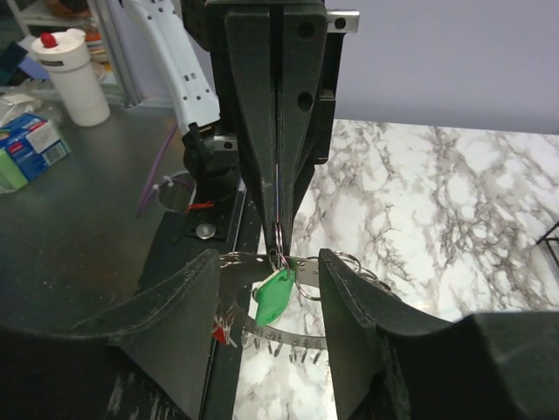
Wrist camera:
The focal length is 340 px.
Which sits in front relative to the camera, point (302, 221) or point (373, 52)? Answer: point (302, 221)
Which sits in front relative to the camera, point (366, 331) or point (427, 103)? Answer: point (366, 331)
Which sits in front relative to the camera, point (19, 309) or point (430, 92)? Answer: point (19, 309)
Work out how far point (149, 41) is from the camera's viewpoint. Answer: 45.9 centimeters
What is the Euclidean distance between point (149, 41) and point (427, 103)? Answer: 58.3 centimeters
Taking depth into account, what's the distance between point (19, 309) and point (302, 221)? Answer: 41.9 centimeters
